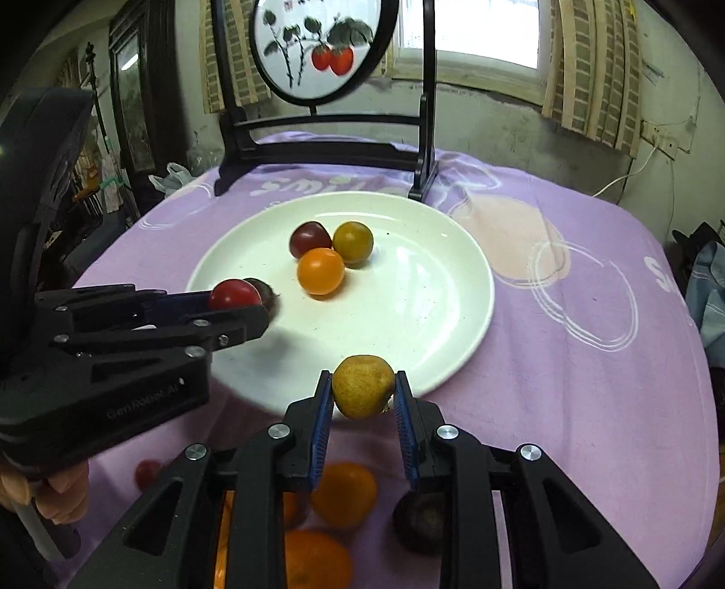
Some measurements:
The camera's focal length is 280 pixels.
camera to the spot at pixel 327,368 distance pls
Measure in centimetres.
The depth is 18.9 centimetres.

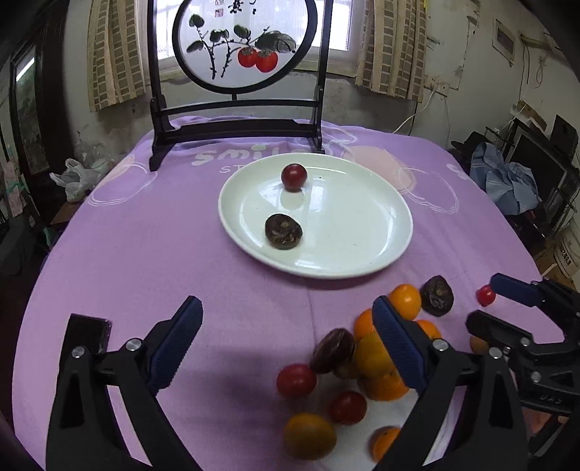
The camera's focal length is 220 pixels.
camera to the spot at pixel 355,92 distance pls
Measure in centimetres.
The depth is 88.3 centimetres.

